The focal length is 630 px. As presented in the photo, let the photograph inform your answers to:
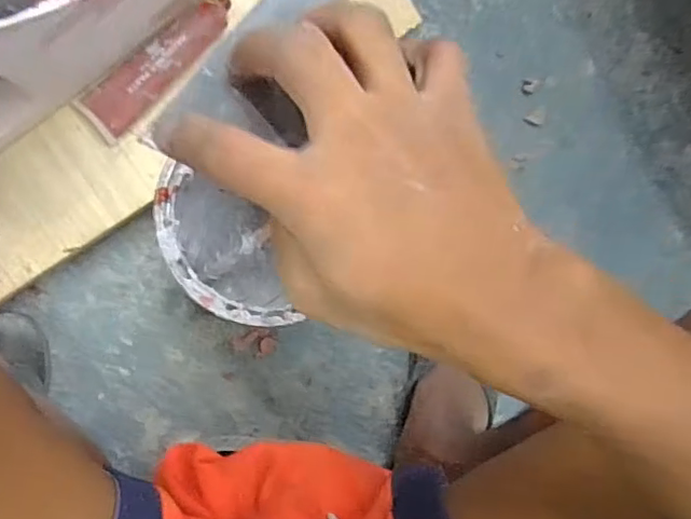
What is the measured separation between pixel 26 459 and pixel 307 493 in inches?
9.84

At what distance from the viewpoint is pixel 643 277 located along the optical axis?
0.831 meters

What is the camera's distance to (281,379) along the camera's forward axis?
26.53 inches

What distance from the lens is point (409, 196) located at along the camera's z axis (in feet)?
0.742

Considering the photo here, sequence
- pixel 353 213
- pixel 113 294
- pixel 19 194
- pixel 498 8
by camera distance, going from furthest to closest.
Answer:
1. pixel 498 8
2. pixel 113 294
3. pixel 19 194
4. pixel 353 213

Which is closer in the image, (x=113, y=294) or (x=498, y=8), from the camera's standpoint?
(x=113, y=294)

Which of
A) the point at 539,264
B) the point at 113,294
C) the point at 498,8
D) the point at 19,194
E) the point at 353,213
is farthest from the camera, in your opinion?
the point at 498,8

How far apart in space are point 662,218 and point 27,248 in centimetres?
72.1

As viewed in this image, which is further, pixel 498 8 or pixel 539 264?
pixel 498 8

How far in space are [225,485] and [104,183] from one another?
0.325m

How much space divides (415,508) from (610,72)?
0.569 meters

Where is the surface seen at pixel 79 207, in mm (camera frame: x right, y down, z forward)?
(-264, -49, 604)

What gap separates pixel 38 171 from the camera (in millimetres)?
595

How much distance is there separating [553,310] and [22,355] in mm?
538

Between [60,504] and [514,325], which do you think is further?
[60,504]

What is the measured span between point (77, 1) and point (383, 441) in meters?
0.524

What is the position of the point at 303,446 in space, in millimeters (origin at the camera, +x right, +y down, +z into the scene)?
(-39, 166, 538)

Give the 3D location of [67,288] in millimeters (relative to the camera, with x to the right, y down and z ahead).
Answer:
(-294, 32, 633)

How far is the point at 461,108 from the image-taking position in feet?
0.852

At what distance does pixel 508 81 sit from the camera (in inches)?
30.00

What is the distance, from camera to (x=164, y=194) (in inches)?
18.39

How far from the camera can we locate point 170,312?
0.661 metres

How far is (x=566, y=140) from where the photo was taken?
2.567 ft
